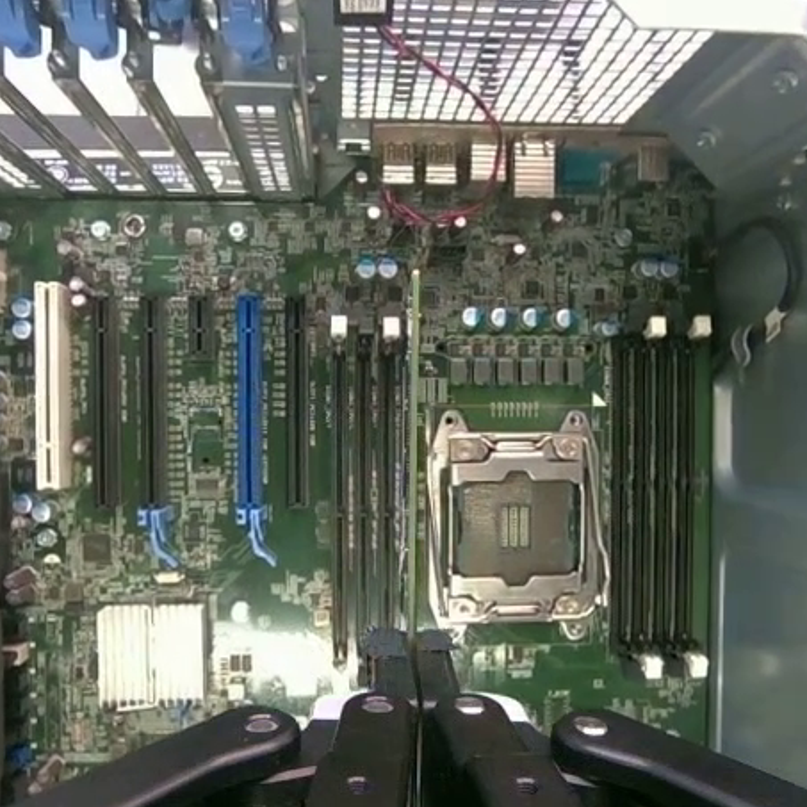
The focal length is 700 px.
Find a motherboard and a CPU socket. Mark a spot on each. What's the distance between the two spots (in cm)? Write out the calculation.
Motherboard: pixel (287, 428), depth ≈ 30.8 cm
CPU socket: pixel (513, 512), depth ≈ 31.2 cm
Offset in the image plane ≈ 10.7 cm
Depth offset = 31.2 - 30.8 = 0.4 cm
Straight-line distance = √(offset in the image plane² + depth offset²) = √(10.7² + 0.4²) = 10.7 cm
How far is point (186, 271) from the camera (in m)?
0.305
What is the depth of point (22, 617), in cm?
30.3
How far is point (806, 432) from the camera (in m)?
0.260
